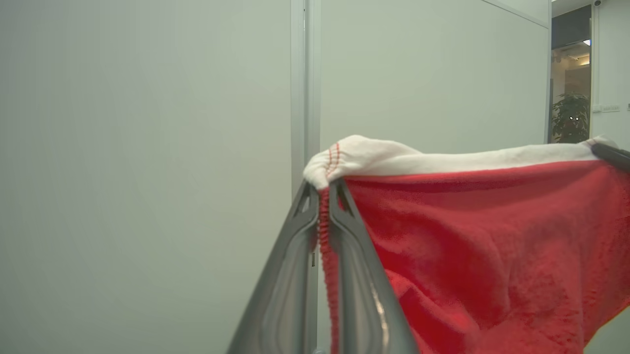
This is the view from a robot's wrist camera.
(1) Which is at less depth: pixel (311, 92) or pixel (153, 181)? Tell me briefly.
Solution: Pixel (153, 181), by the look of it.
(2) How far apart are pixel (160, 96) and pixel (311, 92) in real space, point to point (m)? Answer in a sentence.
Solution: I get 0.301 m.
(3) Check whether the distance from the camera to pixel (104, 18) is below 0.2 m. Write 1 for yes and 0 for no.
Solution: 0
(4) More than 1 m between the camera and pixel (155, 314)? Write 1 for yes and 0 for no.
Solution: 0
(5) Could you estimate how far pixel (181, 140) is from the camera (m)? Answer in a sentence.
Solution: That's 0.446 m.
(6) How far back from the lens is pixel (160, 96) (m)? Answer in a sentence.
Solution: The depth is 0.430 m.
(7) please estimate depth for pixel (172, 123)
(in m) Tell me briefly.
Solution: Looks like 0.439 m.
